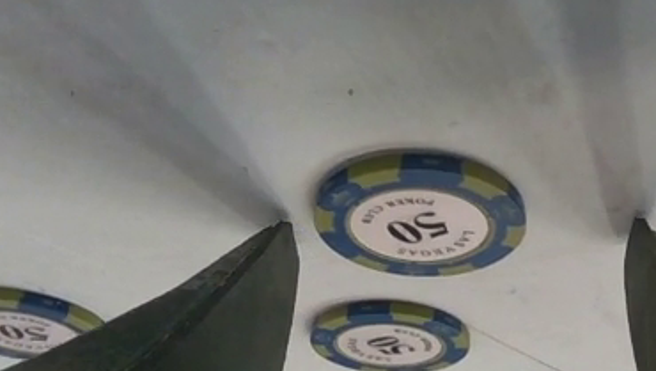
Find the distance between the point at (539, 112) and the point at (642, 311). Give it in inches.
I get 1.6 in.

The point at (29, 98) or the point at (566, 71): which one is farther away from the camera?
That would be the point at (29, 98).

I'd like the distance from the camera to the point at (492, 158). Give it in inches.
Its depth is about 5.1 in.

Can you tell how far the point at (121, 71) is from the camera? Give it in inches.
Approximately 4.8 in.

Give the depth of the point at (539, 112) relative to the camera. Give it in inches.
Roughly 4.6 in from the viewpoint.

